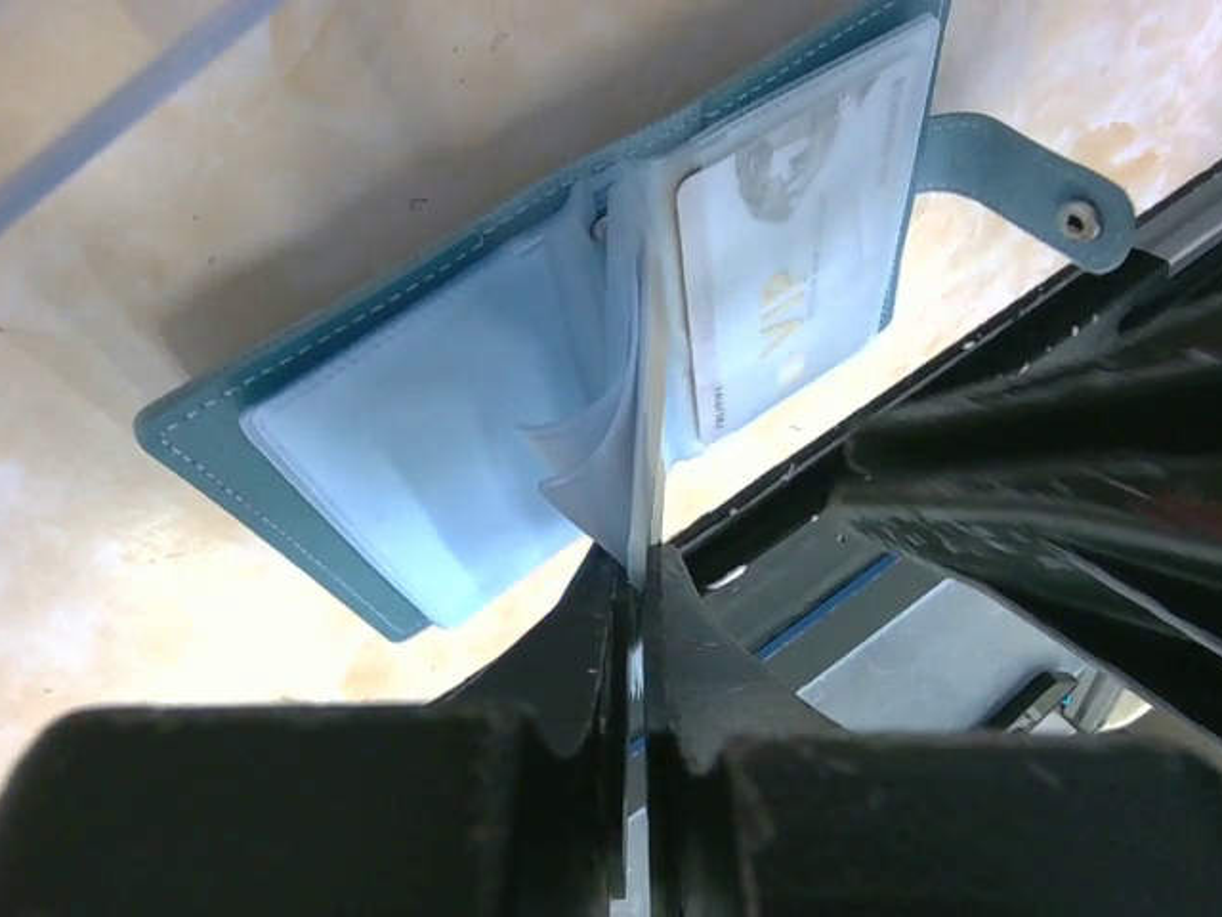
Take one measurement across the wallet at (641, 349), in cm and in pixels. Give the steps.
Real size ≈ 17.0 cm
Edge pixels: (285, 553), (1018, 134)
Size in pixels = √((1018 - 285)² + (553 - 134)²) = 844 px
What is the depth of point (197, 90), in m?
0.112
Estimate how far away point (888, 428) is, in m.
0.144
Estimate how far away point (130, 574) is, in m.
0.154
